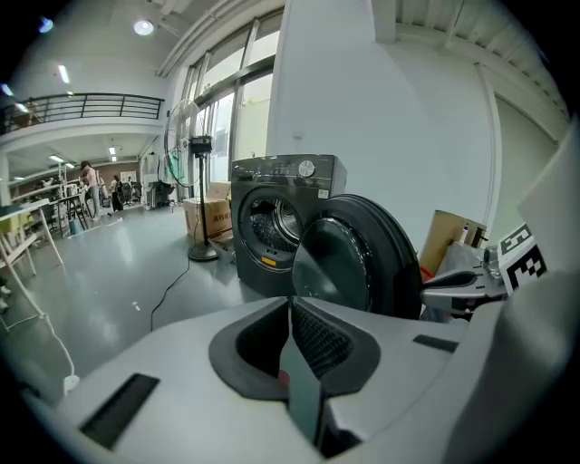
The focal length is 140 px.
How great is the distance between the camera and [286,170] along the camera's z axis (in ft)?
1.872

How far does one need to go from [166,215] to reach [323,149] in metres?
3.415

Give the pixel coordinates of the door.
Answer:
[354,257]

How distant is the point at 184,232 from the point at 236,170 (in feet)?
5.425

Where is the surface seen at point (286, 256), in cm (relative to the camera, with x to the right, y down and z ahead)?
(-1.9, 15.1, 75.8)

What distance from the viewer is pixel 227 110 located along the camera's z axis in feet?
6.265

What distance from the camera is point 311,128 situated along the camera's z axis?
1.141 meters

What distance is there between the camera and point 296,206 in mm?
608

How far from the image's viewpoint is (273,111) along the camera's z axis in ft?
4.125

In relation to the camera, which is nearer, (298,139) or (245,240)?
(245,240)

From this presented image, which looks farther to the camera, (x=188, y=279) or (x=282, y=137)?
(x=282, y=137)

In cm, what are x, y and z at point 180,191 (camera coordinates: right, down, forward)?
(-308.0, -108.7, 317.2)

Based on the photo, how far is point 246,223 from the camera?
0.841 m

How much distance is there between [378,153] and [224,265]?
1.663m

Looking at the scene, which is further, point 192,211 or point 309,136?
point 192,211

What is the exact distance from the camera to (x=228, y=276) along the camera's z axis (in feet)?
3.390

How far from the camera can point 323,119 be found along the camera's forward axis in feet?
3.476

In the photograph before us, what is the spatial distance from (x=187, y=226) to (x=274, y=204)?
1.375 m
